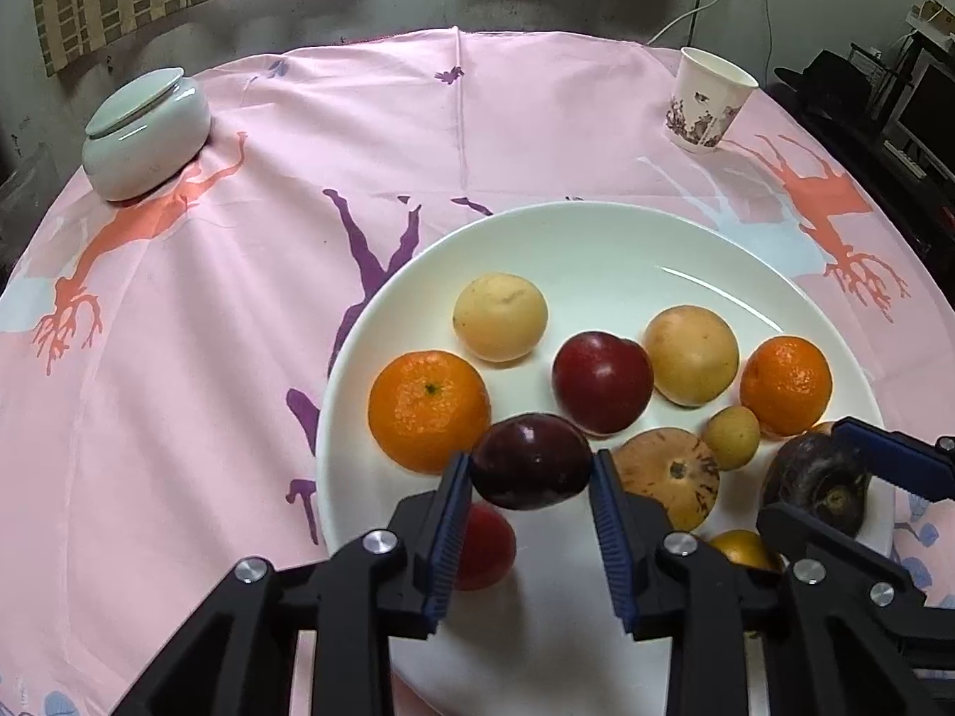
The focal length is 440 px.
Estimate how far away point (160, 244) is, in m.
0.216
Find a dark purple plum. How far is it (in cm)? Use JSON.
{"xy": [532, 471], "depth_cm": 10.5}
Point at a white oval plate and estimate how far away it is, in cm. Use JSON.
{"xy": [599, 240], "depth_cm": 22.3}
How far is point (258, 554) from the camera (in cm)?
13.5
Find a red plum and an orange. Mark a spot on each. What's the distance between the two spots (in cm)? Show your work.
Red plum: at (603, 382), depth ≈ 15.8 cm
Orange: at (429, 411), depth ≈ 14.2 cm
Gap in the image plane ≈ 6.1 cm
Depth gap = 15.8 − 14.2 = 1.6 cm
Total distance = √(gap in the image plane² + depth gap²) = √(6.1² + 1.6²) = 6.3 cm
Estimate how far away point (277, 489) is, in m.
0.150
